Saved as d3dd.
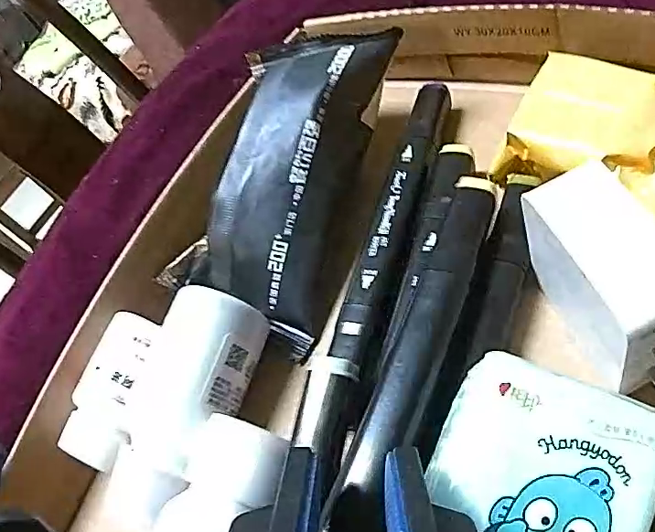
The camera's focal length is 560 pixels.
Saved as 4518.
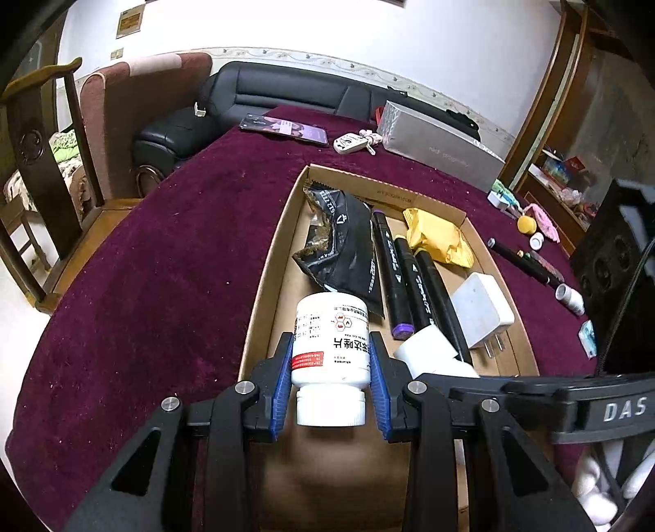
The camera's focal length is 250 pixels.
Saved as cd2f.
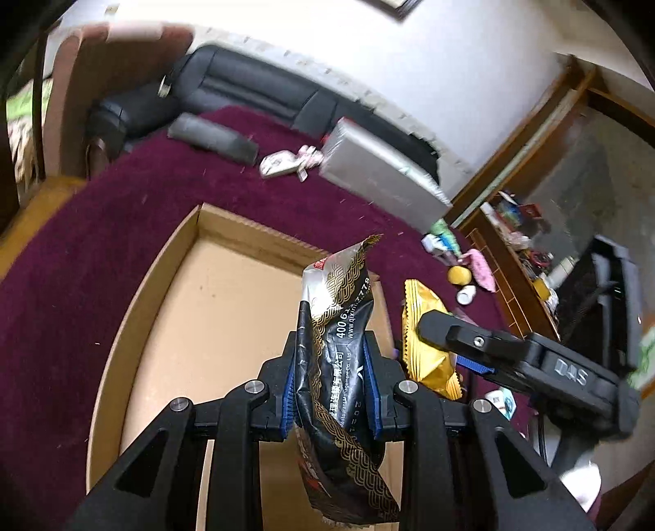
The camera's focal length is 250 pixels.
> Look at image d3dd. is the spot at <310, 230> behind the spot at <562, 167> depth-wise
Yes
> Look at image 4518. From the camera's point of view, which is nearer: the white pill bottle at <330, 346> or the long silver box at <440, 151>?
white pill bottle
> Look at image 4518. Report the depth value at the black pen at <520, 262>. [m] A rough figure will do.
0.30
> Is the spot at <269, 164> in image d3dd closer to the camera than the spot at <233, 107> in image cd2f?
Yes
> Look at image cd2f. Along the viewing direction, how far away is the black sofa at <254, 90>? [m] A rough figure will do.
1.02
